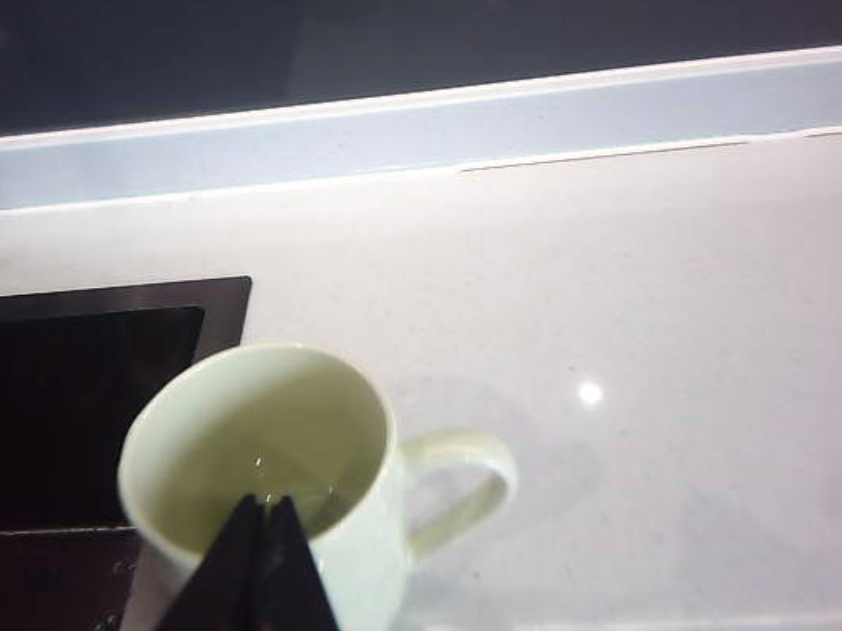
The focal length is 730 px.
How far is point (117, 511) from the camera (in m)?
0.33
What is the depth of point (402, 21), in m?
0.48
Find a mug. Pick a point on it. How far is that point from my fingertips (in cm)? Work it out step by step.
Where the fingertips would meet: pixel (270, 527), depth: about 9.6 cm
Mug: pixel (271, 422), depth: about 27.6 cm
Forward = object depth - fingertip depth = 27.6 - 9.6 = 18.0 cm
Right of the fingertips: about -1.7 cm
Down from the fingertips: about 3.0 cm
Distance = sqrt(forward^2 + right^2 + down^2) = sqrt(18.0^2 + (-1.7)^2 + 3.0^2) = 18.3 cm
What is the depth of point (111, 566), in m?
0.30
